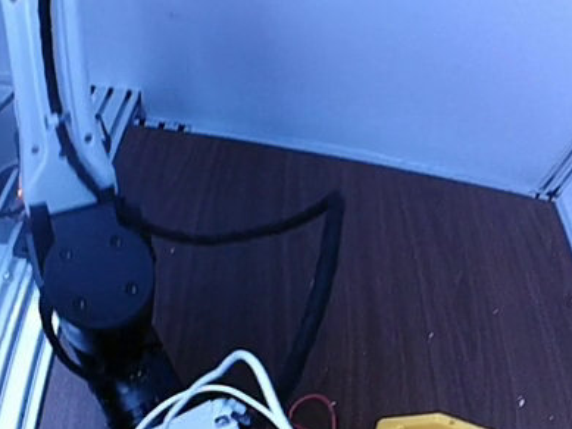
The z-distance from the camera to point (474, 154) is 78.9cm.
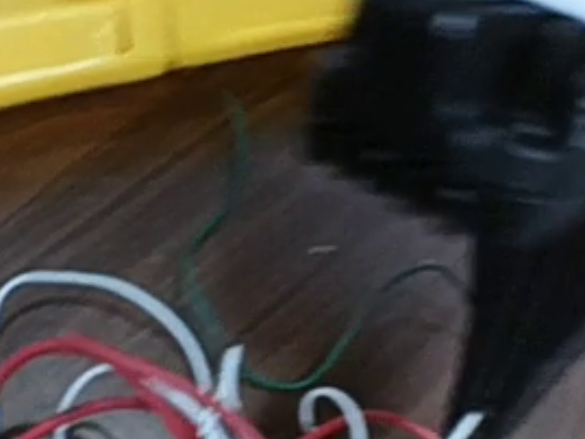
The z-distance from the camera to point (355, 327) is 24.2cm.
